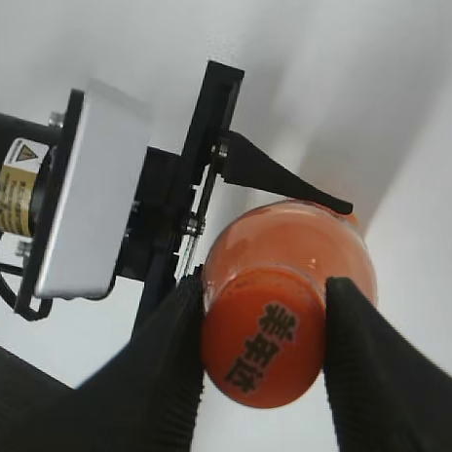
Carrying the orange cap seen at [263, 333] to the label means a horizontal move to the left in the frame.
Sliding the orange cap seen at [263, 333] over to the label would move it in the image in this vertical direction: up.
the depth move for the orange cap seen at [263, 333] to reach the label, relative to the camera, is farther
